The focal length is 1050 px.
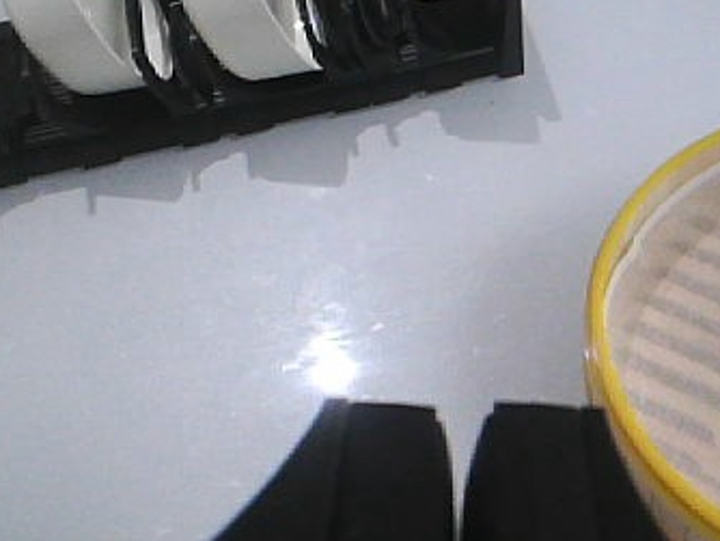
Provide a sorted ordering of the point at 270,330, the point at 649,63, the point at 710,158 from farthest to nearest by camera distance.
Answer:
1. the point at 649,63
2. the point at 270,330
3. the point at 710,158

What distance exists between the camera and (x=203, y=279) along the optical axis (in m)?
0.610

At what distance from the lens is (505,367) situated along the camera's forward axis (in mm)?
551

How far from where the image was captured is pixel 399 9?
2.170 ft

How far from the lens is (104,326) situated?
60.4cm

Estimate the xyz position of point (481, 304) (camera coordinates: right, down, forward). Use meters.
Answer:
(0.066, 0.019, 0.573)

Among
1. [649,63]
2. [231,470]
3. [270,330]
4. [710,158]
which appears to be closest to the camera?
[710,158]

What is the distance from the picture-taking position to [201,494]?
21.37 inches

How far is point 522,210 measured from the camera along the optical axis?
23.62 inches

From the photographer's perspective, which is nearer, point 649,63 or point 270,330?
point 270,330

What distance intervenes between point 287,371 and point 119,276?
120 mm

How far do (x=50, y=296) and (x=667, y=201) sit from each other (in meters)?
0.353

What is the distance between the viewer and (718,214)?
1.509 ft

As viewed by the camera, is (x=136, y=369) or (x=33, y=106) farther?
(x=33, y=106)

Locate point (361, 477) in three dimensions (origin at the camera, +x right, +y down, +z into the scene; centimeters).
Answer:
(0.0, 1.9, 9.9)

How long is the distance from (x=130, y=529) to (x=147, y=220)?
18.5cm

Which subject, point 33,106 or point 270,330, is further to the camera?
point 33,106

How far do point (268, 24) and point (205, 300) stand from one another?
15.7 centimetres

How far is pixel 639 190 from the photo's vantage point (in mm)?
440

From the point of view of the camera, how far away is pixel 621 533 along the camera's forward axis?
0.091 metres

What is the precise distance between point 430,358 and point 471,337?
0.082ft

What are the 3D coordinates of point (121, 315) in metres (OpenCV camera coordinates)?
(-0.132, 0.025, 0.606)

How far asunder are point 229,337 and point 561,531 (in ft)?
1.654
